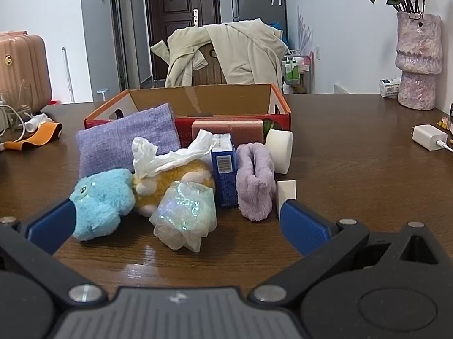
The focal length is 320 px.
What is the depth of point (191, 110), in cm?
70.2
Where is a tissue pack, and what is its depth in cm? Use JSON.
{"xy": [223, 167], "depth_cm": 34.5}
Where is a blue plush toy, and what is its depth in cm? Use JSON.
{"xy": [101, 203], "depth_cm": 32.3}
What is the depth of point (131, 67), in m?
4.39
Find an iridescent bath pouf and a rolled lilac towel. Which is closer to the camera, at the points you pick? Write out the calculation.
Iridescent bath pouf: pixel (184, 213), depth: about 28.4 cm
Rolled lilac towel: pixel (256, 181), depth: about 31.6 cm
Depths: 28.4 < 31.6
Answer: iridescent bath pouf
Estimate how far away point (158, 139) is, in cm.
38.8
